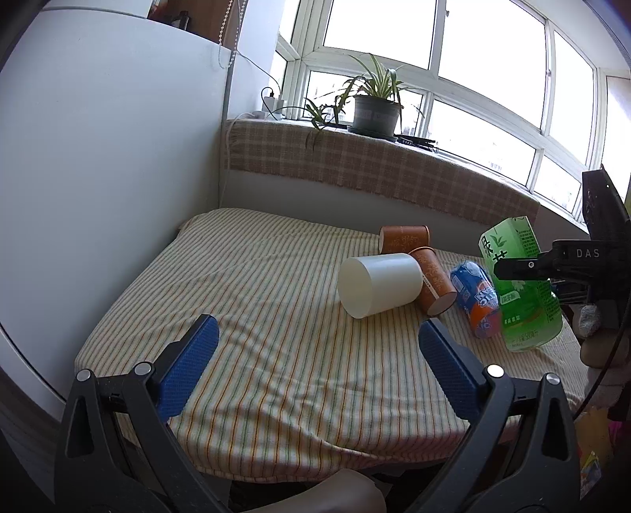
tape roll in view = NO
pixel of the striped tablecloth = [245, 300]
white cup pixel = [379, 284]
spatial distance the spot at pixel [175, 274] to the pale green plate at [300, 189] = can't see any pale green plate
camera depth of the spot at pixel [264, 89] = 64.2 cm
